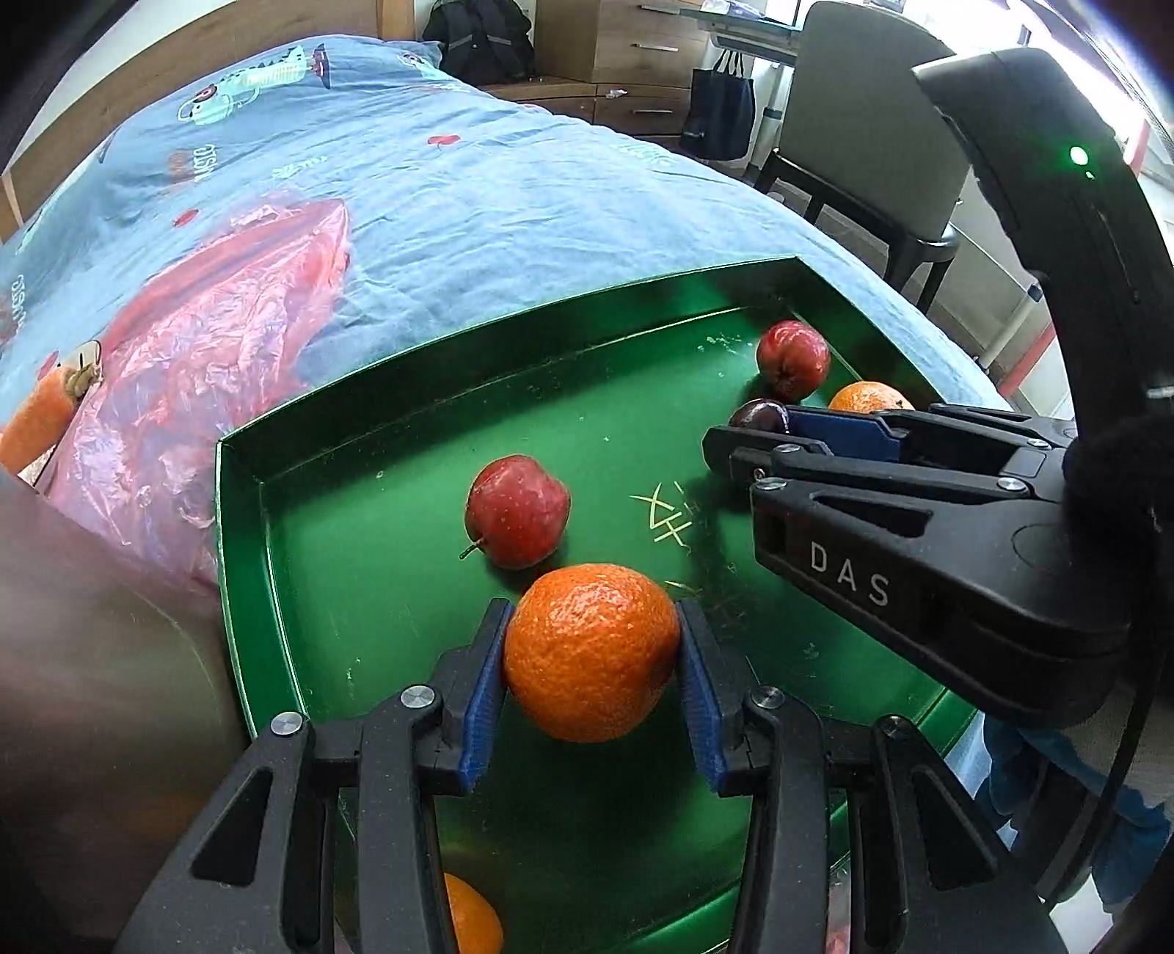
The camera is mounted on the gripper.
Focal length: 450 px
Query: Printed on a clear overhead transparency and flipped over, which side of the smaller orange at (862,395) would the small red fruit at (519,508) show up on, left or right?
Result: Right.
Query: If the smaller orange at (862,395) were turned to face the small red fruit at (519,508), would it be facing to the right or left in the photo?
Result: Left.
